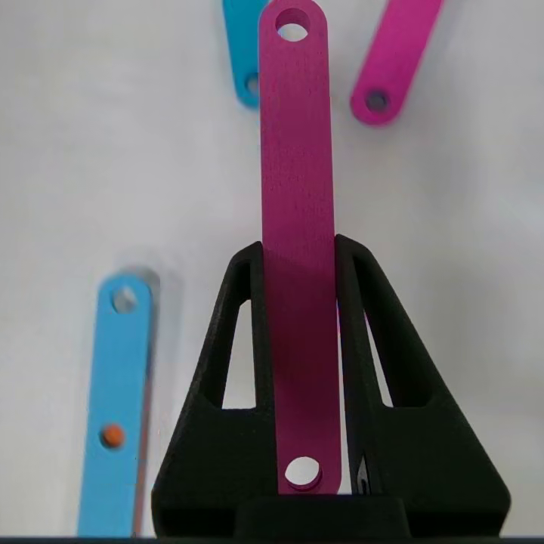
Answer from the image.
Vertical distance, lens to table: 0.190 metres
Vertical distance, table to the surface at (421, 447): 0.111 metres
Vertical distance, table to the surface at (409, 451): 0.111 metres
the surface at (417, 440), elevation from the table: 0.110 metres
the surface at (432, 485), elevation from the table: 0.116 metres
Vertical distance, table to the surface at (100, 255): 0.000 metres
